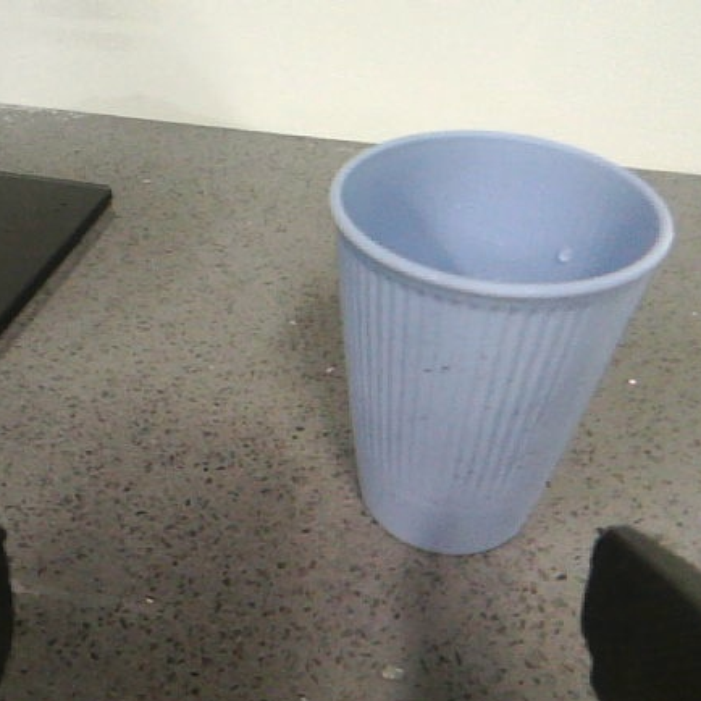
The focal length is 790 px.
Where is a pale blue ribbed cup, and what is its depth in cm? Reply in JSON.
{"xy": [501, 254], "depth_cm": 23.8}
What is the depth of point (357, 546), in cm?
24.7
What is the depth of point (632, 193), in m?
0.207
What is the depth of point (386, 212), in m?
0.222
